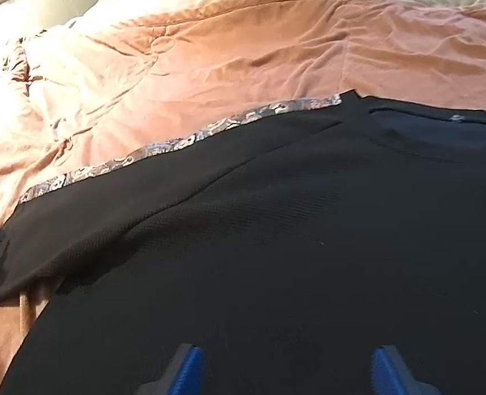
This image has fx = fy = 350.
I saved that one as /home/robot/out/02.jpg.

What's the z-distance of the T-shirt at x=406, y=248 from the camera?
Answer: That's 0.226 m.
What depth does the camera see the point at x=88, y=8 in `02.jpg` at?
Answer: About 1.079 m.
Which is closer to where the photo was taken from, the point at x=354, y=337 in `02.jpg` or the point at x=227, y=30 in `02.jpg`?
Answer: The point at x=354, y=337 in `02.jpg` is closer to the camera.
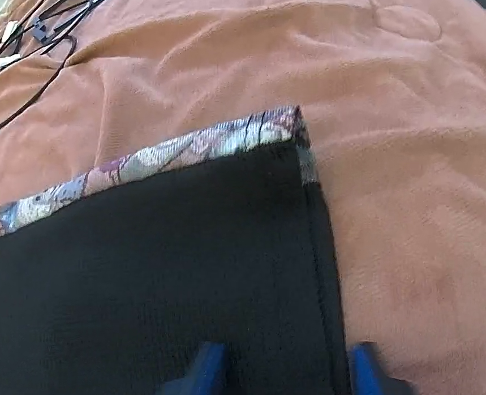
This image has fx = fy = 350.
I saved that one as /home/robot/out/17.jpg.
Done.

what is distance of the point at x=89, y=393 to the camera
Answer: The point at x=89, y=393 sits about 0.121 m away.
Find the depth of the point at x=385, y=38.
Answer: Close to 0.203 m.
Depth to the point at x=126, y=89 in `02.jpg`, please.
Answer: 0.695 m, roughly.
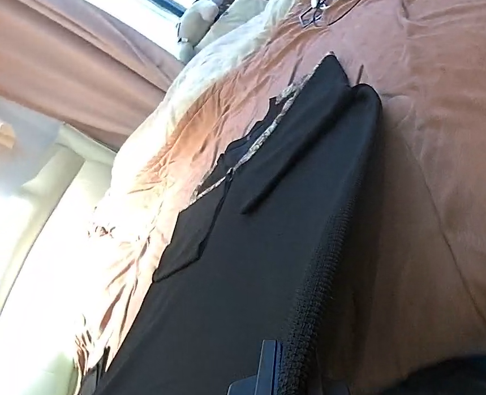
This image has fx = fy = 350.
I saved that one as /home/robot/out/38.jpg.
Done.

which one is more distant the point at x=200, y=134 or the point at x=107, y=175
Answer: My answer is the point at x=107, y=175.
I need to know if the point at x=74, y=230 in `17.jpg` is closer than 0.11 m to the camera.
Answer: No.
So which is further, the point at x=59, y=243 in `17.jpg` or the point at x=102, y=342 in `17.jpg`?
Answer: That would be the point at x=59, y=243 in `17.jpg`.
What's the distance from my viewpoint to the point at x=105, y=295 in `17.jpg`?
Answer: Maybe 0.137 m.
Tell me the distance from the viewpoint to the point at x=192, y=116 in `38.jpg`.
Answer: The point at x=192, y=116 in `38.jpg` sits about 1.166 m away.
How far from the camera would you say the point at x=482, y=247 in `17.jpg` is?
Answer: 0.118 m from the camera.
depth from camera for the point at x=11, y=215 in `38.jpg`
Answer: Looks like 1.432 m.
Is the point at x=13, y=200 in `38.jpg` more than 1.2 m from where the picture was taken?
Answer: Yes.
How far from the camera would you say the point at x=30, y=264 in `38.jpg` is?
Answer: The point at x=30, y=264 in `38.jpg` sits about 1.330 m away.
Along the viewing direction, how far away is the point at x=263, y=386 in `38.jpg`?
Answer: Somewhere near 0.088 m.
